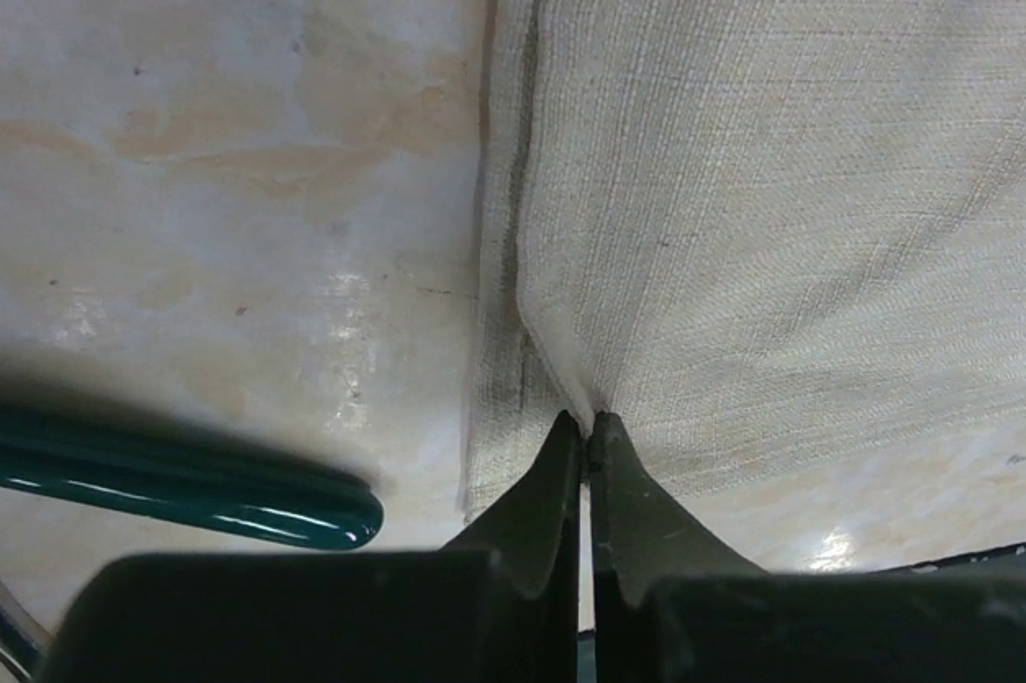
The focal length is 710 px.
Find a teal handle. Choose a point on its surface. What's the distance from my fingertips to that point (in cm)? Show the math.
Where the fingertips would meet: at (590, 431), depth ≈ 14.9 cm
Teal handle: at (7, 446), depth ≈ 11.0 cm
Ahead = object depth − fingertip depth = 11.0 − 14.9 = -3.9 cm
Right of the fingertips ≈ -9.1 cm
Down from the fingertips ≈ -0.3 cm
Straight-line distance = √(ahead² + right² + down²) = √((-3.9)² + (-9.1)² + (-0.3)²) = 9.9 cm
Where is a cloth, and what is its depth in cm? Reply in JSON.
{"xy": [880, 217], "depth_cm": 13.9}
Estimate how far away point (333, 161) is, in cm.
10.0
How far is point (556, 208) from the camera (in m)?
0.116
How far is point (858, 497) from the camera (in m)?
0.240
